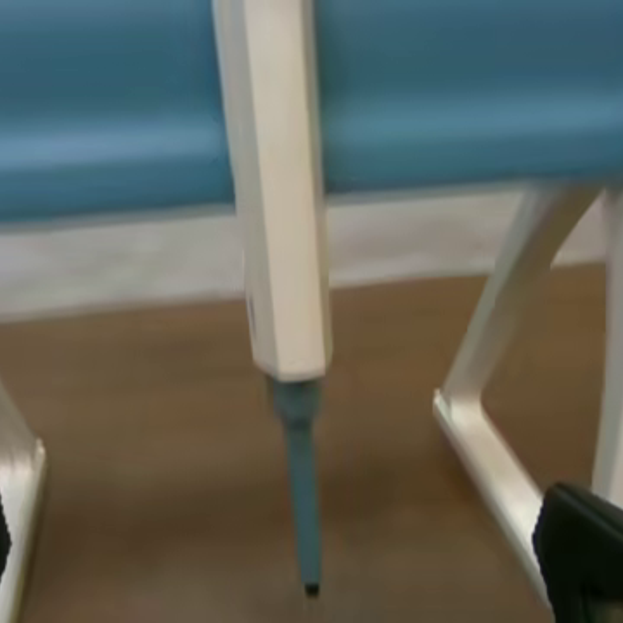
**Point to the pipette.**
(282, 260)

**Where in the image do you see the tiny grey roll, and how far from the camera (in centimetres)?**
This image doesn't seem to have a tiny grey roll in it.

